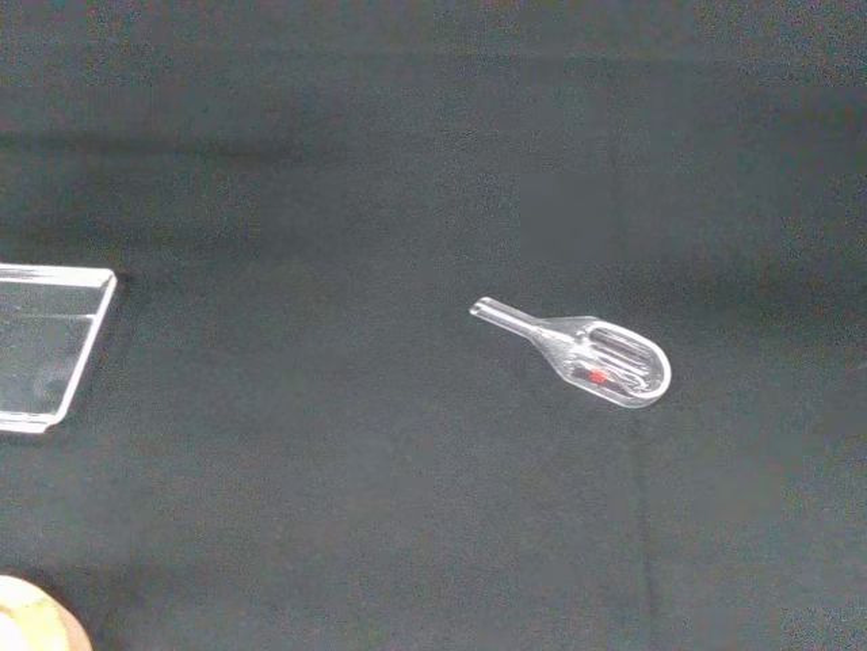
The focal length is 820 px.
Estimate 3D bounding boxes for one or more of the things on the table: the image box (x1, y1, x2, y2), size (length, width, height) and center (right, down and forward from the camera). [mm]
1. clear plastic scoop: [470, 298, 671, 408]; [106, 34, 18]; [68, 11, 424] mm

